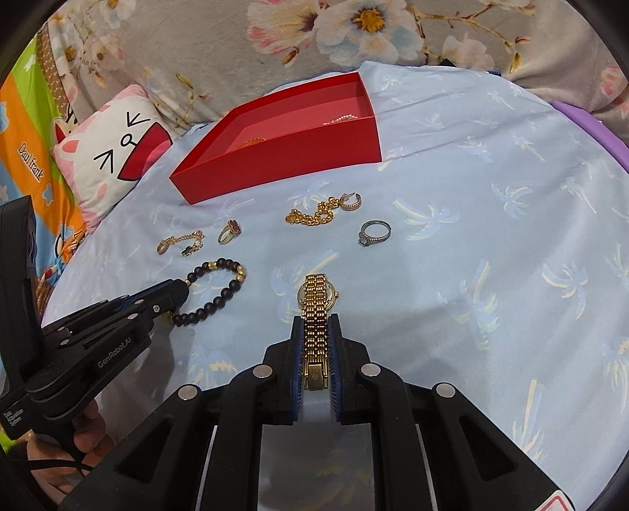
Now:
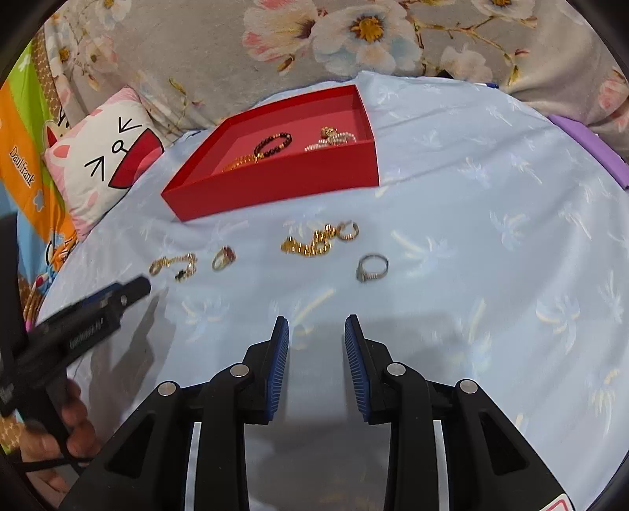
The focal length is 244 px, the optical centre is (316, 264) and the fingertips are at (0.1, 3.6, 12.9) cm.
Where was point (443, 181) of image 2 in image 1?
[444, 156]
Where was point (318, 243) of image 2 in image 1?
[322, 214]
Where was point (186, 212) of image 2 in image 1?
[195, 194]
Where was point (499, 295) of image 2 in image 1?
[503, 259]
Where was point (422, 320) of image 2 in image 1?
[426, 280]
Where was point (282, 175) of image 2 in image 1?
[288, 152]
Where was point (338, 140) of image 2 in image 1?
[341, 120]
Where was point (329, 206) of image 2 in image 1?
[333, 180]
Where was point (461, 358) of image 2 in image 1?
[467, 318]
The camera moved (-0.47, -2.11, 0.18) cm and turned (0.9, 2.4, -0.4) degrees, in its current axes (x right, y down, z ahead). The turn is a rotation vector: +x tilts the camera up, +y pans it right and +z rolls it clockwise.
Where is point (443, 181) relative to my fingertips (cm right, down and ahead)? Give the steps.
In image 1: (444, 156)
Lens distortion: too large to triangulate
Estimated depth: about 20.0 cm
Right of the camera: about 12.1 cm
Down from the camera: about -8.0 cm
Offset = (right, down, depth) - fingertips = (12.1, -8.0, 20.0) - (0.1, 3.6, 12.9) = (12.0, -11.6, 7.1) cm
Between the fingers? no
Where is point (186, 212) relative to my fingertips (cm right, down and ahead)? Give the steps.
In image 1: (195, 194)
Lens distortion: too large to triangulate
Estimated depth: about 25.9 cm
Right of the camera: about -15.5 cm
Down from the camera: about -6.3 cm
Offset = (right, down, depth) - fingertips = (-15.5, -6.3, 25.9) - (0.1, 3.6, 12.9) = (-15.6, -9.9, 13.0) cm
Between the fingers? no
